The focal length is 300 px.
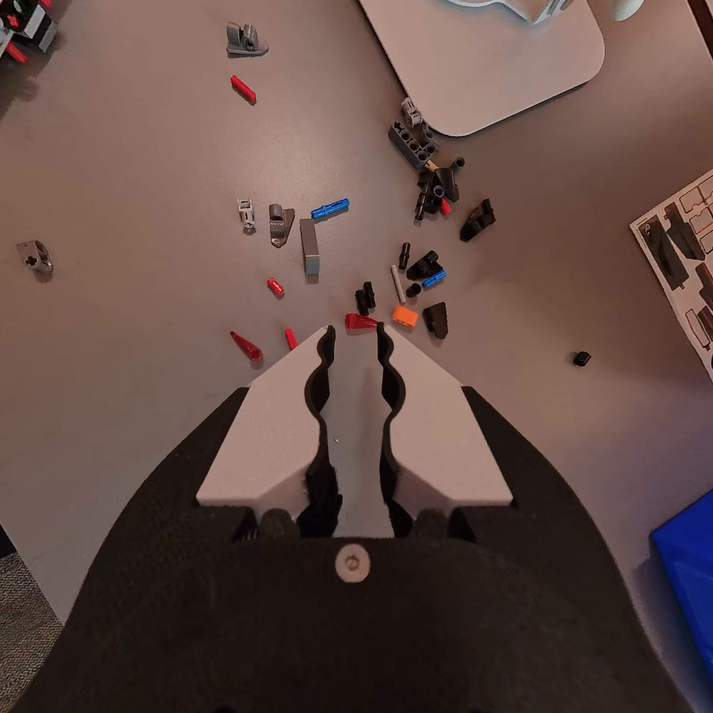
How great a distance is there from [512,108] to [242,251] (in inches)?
8.28

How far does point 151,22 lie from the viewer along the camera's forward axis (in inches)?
6.67

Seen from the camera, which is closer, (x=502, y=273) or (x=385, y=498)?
(x=385, y=498)

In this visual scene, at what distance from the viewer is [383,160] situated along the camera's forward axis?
0.632 feet

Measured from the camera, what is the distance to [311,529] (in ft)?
0.572

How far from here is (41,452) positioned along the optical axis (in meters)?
0.151

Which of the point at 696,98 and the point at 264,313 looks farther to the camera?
the point at 696,98

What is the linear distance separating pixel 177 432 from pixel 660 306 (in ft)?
1.136

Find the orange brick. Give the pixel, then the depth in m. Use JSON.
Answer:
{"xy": [405, 317], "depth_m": 0.184}

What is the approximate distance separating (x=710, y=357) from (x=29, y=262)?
45.1 cm

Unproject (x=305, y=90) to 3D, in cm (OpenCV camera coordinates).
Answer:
(-3.2, -16.5, 18.5)

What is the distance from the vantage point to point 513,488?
0.214ft

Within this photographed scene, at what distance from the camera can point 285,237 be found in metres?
0.178

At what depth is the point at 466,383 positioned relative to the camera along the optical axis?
0.197 meters

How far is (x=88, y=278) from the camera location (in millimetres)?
159

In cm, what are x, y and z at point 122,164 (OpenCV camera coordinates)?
(-12.8, -10.5, 16.4)

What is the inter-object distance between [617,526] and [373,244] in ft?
0.856

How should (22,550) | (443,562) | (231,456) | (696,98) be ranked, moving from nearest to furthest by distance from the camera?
(443,562), (231,456), (22,550), (696,98)
